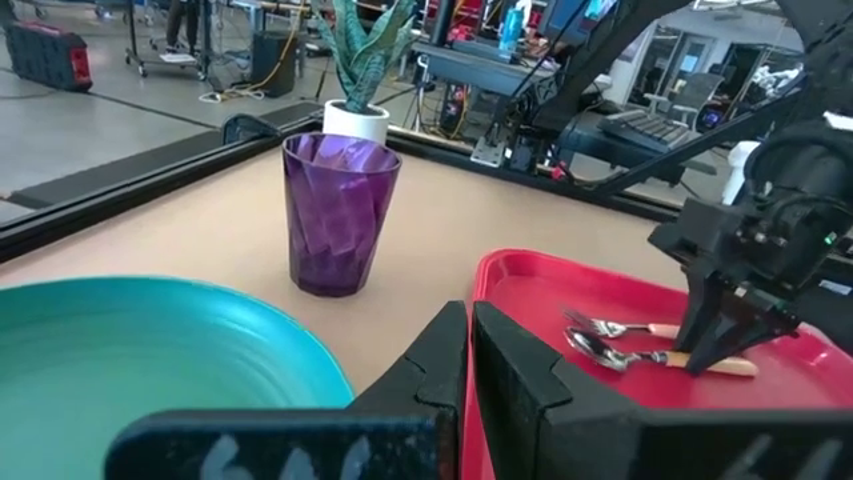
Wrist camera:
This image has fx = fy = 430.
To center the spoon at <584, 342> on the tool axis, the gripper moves 4.7 inches right and 5.8 inches down.
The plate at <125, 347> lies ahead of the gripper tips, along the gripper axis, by 5.0 inches.
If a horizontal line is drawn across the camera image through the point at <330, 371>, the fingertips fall above it.
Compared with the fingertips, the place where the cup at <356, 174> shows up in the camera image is higher.
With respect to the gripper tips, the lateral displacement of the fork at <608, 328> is 6.0 inches right.
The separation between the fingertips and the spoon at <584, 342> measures 11.4 inches.
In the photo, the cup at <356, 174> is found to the left of the gripper.
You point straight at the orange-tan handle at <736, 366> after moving 10.2 inches right and 6.9 inches down.
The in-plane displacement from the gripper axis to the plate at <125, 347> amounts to 7.8 inches left and 3.7 inches down.
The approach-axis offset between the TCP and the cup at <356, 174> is 8.4 inches.
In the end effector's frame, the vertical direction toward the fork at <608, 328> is down.
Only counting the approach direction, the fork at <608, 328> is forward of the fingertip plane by 9.9 inches.
